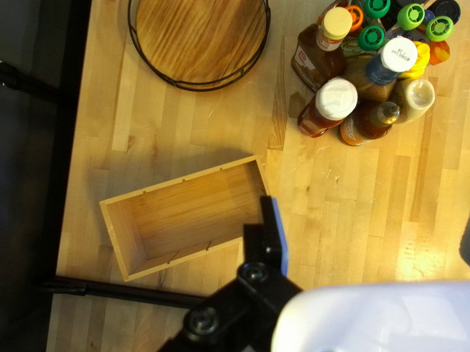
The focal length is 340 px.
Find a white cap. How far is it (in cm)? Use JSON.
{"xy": [336, 94], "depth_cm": 46.5}
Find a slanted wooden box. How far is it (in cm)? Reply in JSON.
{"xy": [176, 219], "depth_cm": 61.4}
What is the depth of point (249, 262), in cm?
11.0
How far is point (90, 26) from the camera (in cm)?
62.8
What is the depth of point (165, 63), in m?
0.600
